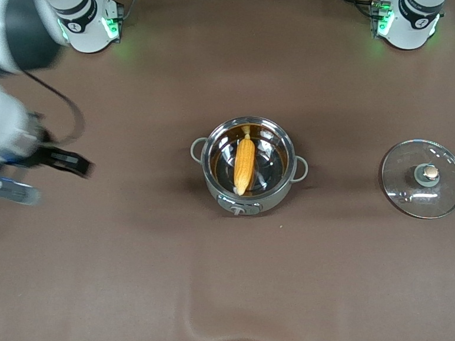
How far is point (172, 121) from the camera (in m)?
1.188
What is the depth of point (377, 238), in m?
1.049
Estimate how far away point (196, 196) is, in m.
1.097
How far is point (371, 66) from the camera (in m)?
1.241
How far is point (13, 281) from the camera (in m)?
1.031
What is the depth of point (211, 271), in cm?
102.8
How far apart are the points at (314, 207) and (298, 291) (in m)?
0.233
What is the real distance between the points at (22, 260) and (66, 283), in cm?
14.8
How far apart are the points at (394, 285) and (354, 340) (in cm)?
17.5
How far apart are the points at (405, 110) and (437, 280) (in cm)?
50.2
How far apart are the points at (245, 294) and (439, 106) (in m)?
0.808
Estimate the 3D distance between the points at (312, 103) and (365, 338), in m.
0.676
